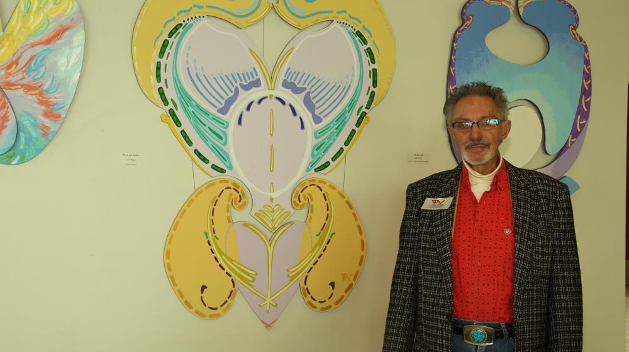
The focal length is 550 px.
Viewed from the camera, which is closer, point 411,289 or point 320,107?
point 411,289

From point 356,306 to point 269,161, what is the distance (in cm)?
78

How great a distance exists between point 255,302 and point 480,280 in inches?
37.1

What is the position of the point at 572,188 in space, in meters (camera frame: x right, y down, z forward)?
(1.34, 0.06, 2.86)

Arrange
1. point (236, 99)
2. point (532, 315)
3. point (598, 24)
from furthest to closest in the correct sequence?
1. point (598, 24)
2. point (236, 99)
3. point (532, 315)

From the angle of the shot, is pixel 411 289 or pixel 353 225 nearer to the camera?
pixel 411 289

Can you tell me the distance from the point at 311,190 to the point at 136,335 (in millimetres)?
934

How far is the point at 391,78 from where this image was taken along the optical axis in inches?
102

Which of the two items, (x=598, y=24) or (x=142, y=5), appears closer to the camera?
(x=142, y=5)

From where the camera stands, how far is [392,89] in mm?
2600

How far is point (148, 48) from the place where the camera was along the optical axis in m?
2.20

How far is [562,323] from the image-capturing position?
1.92 m

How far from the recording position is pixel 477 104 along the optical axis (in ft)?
6.95

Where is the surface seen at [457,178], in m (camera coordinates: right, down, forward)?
(0.55, 0.01, 2.12)

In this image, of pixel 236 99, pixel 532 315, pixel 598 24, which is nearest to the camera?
pixel 532 315

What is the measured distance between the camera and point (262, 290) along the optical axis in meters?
2.36

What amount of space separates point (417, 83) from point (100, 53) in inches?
55.8

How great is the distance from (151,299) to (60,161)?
64 cm

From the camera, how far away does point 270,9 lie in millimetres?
2377

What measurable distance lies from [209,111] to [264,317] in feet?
2.98

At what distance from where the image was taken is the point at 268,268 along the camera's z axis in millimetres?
2365

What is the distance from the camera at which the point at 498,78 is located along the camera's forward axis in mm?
2734

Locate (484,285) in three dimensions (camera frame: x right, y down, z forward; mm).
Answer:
(605, 390, 1960)
